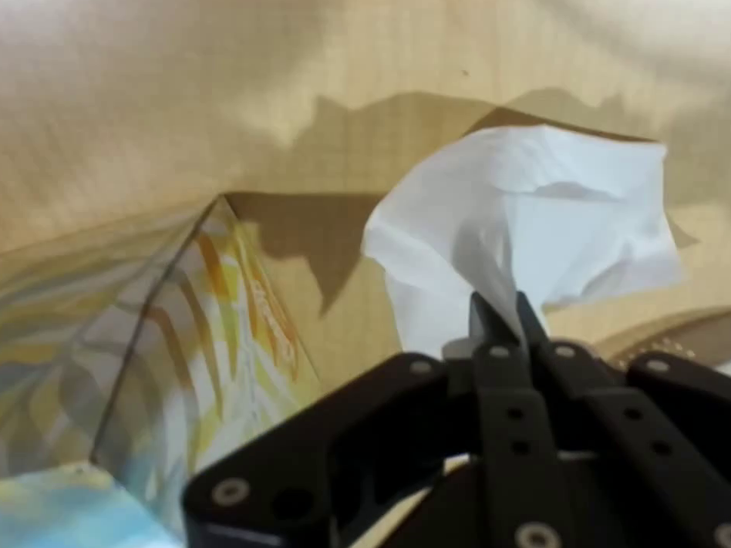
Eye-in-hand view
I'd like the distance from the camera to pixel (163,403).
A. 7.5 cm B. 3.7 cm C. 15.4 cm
C.
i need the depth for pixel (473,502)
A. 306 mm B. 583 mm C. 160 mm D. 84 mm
D.
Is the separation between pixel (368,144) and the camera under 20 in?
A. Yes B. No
A.
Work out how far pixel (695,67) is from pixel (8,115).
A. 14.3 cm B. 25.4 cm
B.
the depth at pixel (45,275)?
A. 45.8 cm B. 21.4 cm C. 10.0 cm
B.
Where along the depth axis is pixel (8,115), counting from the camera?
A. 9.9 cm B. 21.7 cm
B.
